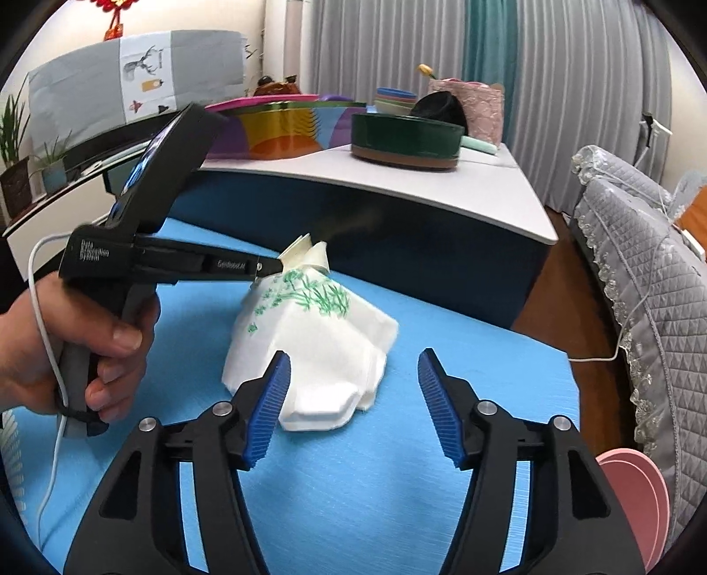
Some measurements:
far object the blue mat at (442, 487) vs the spot at pixel (572, 174)	the spot at pixel (572, 174)
distance from camera to the crumpled white wrapper at (318, 336)	16 cm
the spot at pixel (253, 509) distance from lens	11 cm
farther one between the spot at pixel (355, 162) and the spot at pixel (508, 158)	the spot at pixel (508, 158)
the spot at pixel (288, 223) z distance from camera	28 cm
the spot at pixel (393, 496) distance from lens	12 cm
